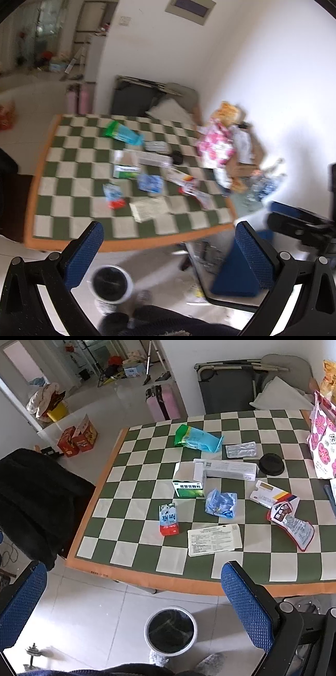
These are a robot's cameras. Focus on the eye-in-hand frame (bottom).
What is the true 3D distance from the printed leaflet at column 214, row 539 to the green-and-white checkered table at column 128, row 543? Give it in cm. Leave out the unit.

25.1

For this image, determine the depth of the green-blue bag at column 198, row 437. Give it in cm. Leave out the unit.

72.4

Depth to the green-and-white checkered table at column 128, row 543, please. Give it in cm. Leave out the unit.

60.6

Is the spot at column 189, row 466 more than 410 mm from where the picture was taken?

Yep.

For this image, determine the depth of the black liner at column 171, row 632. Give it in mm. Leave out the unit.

987

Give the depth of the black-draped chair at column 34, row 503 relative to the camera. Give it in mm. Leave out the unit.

963

